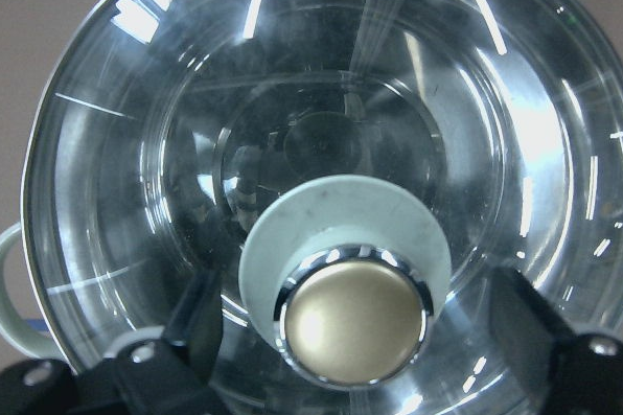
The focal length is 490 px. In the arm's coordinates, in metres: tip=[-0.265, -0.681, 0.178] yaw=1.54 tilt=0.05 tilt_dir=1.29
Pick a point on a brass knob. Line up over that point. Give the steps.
Brass knob: pixel (360, 321)
Where the gripper would land: (355, 287)
Gap right in the image ~ -0.001 m
Gap up in the image ~ 0.001 m
Image right, in the arm's axes = (cos(yaw), sin(yaw)) = (cos(1.54), sin(1.54)) = (0.031, 1.000)
Image up, in the arm's axes = (-sin(yaw), cos(yaw)) = (-1.000, 0.031)
Move = gap right * image right + gap up * image up = -0.001 * (0.031, 1.000) + 0.001 * (-1.000, 0.031) = (-0.001, -0.001) m
Goal = tip + move = (-0.265, -0.681) + (-0.001, -0.001) = (-0.266, -0.682) m
Distance to move = sqrt((-0.001)**2 + (-0.001)**2) = 0.001 m
Lined up to begin with (within 0.02 m)? 0.001 < 0.02, so yes
